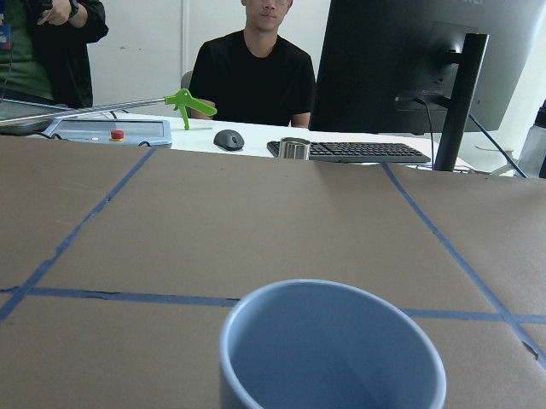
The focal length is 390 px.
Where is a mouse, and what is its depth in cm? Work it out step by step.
Location: (227, 140)
Endpoints: (213, 140), (243, 140)
Span in the image = 243 - 213 = 30 px
Actual span ≈ 8.5 cm
Distance = focal length * actual span / span in the image = 390 * 8.5 / 30 = 110.5 cm
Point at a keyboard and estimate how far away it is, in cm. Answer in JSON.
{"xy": [351, 152], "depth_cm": 106.8}
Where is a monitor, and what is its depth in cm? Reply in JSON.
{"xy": [401, 67], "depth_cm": 74.7}
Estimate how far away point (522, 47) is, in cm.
84.1
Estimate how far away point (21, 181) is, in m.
0.50
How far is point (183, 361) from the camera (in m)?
0.26
